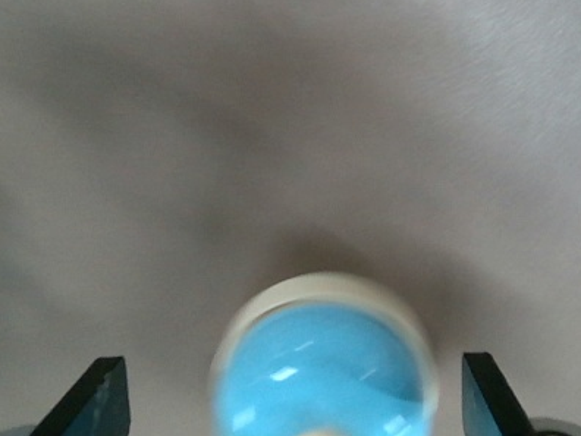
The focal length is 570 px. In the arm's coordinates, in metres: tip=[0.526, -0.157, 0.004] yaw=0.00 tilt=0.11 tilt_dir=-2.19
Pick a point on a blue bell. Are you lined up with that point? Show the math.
Blue bell: at (322, 400)
Spot straight below the gripper: (294, 364)
Error right in the image ≈ 0.010 m
Error up in the image ≈ 0.009 m (as if seen from straight overhead; perspective puts the point's pixel below the landing spot)
Image right, in the arm's axes = (cos(yaw), sin(yaw)) = (cos(0.00), sin(0.00)) = (1.000, 0.000)
Image up, in the arm's axes = (-sin(yaw), cos(yaw)) = (0.000, 1.000)
Move = error right · image right + error up · image up = 0.010 · (1.000, 0.000) + 0.009 · (0.000, 1.000) = (0.010, 0.009) m
Target = tip + move = (0.526, -0.157) + (0.010, 0.009) = (0.536, -0.148) m
Length of the move = √(0.010² + 0.009²) = 0.013 m
Lined up (within 0.02 m)? 0.013 < 0.02, so yes
